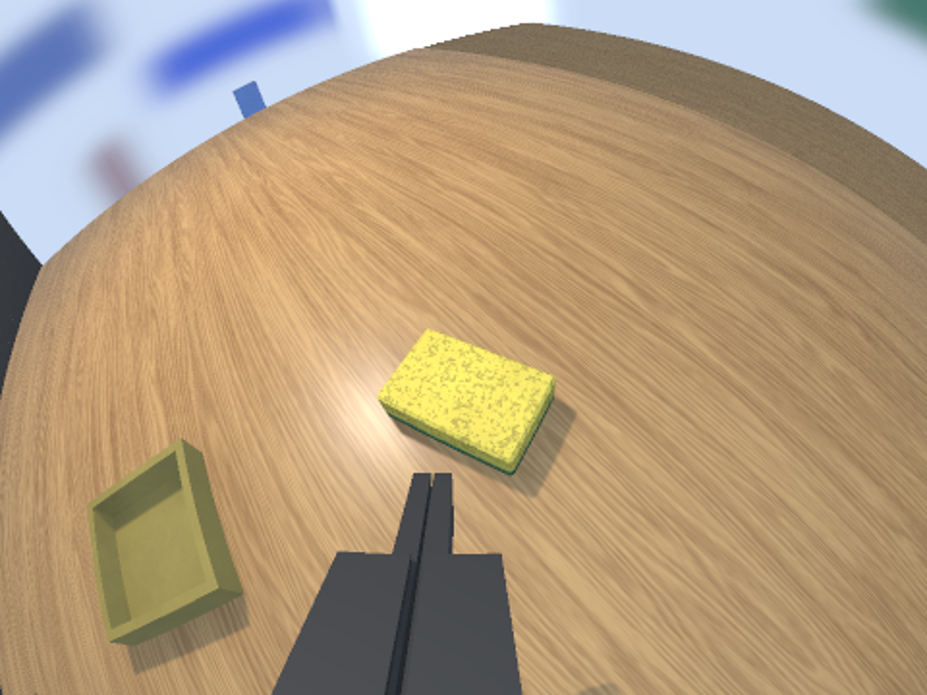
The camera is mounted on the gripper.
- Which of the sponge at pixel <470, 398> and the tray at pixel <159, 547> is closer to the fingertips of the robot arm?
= sponge
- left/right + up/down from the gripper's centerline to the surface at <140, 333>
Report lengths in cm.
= 35.7 to the left, 3.3 up
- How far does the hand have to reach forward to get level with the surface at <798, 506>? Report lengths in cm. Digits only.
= 4.9
